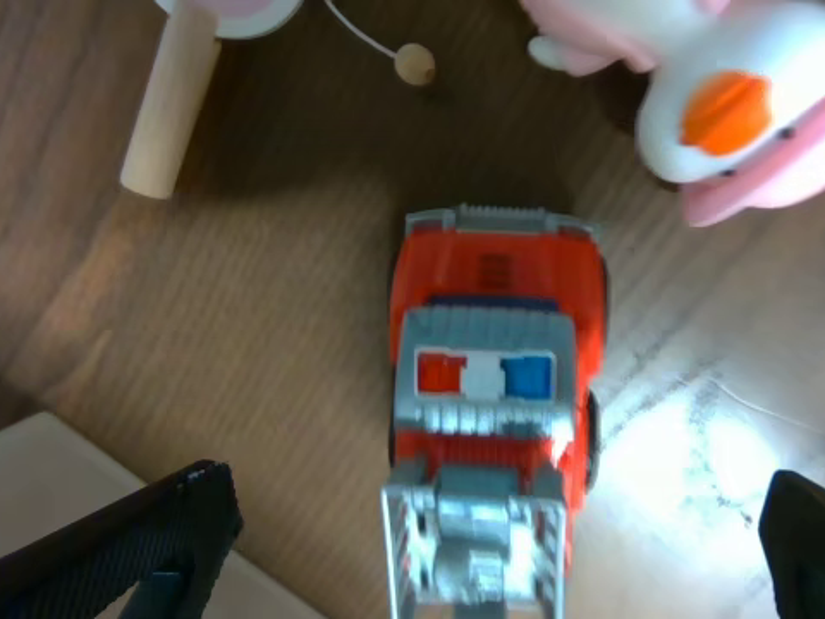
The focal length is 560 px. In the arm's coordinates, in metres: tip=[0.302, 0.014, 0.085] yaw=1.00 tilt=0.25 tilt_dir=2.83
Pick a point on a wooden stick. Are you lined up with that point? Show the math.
Wooden stick: at (189, 49)
Where the gripper would land: (498, 455)
Gap right in the image: about -0.096 m
Gap up in the image: about 0.095 m
Image right, in the arm's axes = (cos(yaw), sin(yaw)) = (cos(1.00), sin(1.00)) = (0.540, 0.841)
Image up, in the arm's axes = (-sin(yaw), cos(yaw)) = (-0.841, 0.540)
Move = gap right * image right + gap up * image up = -0.096 * (0.540, 0.841) + 0.095 * (-0.841, 0.540) = (-0.132, -0.029) m
Goal = tip + move = (0.302, 0.014) + (-0.132, -0.029) = (0.170, -0.015) m
Length of the move = sqrt((-0.132)^2 + (-0.029)^2) = 0.135 m
Lined up (within 0.02 m)? 0.135 >= 0.02, so no
